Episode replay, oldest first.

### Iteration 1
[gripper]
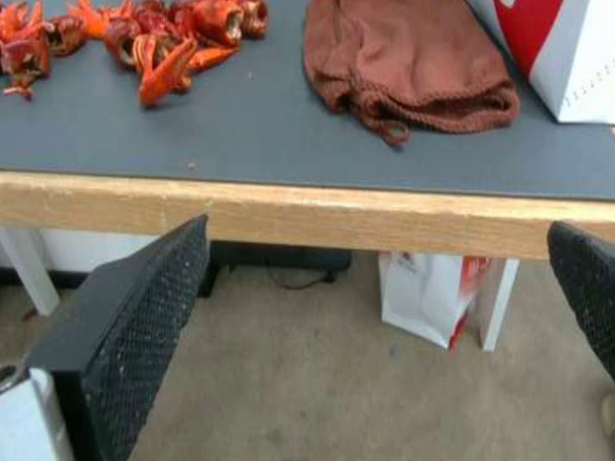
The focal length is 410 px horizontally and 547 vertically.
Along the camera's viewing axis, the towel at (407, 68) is 297 millimetres out.

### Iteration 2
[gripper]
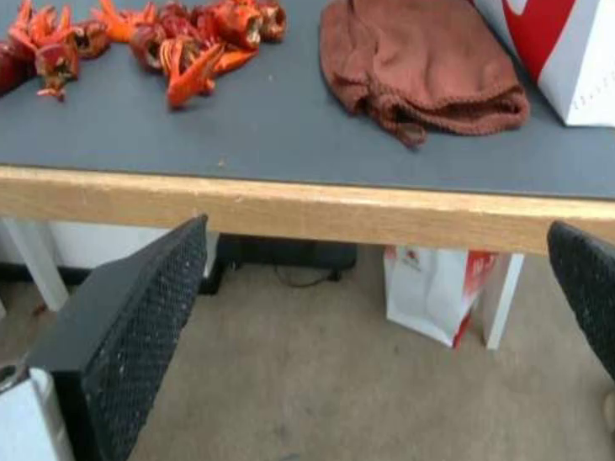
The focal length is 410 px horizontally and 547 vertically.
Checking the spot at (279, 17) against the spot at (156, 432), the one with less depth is the spot at (279, 17).
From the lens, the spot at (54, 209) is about 261 millimetres away.
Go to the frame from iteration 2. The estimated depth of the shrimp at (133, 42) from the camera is 345 millimetres.
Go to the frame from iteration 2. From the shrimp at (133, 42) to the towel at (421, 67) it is 236 millimetres.
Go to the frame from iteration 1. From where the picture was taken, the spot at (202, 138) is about 262 millimetres away.
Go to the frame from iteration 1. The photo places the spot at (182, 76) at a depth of 306 millimetres.
